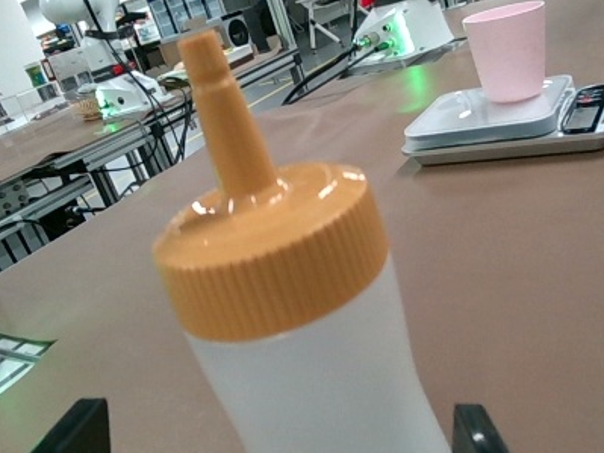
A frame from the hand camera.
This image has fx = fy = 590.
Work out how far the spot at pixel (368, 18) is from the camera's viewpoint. About 115.3 centimetres.
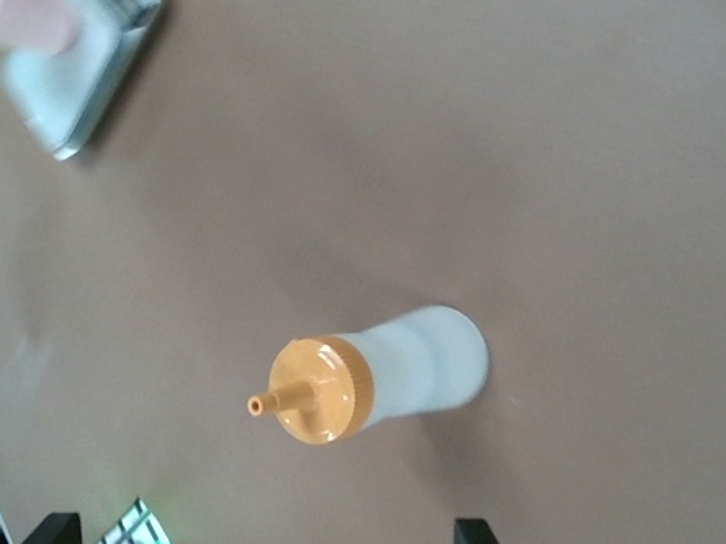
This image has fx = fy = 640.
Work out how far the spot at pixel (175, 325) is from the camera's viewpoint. About 58.6 centimetres.
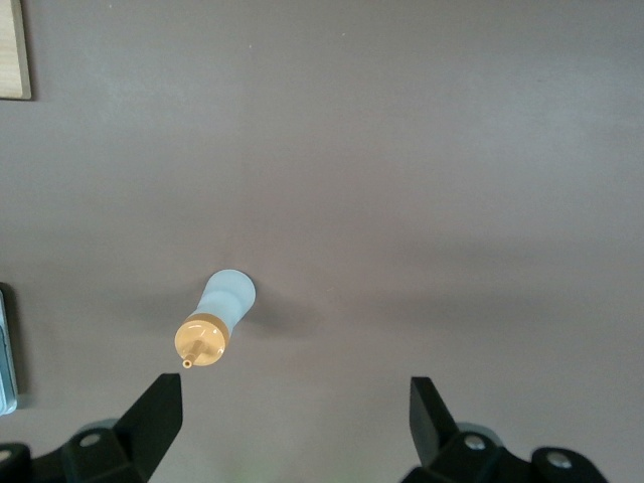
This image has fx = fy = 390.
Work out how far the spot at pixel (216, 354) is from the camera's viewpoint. About 41.1 centimetres.
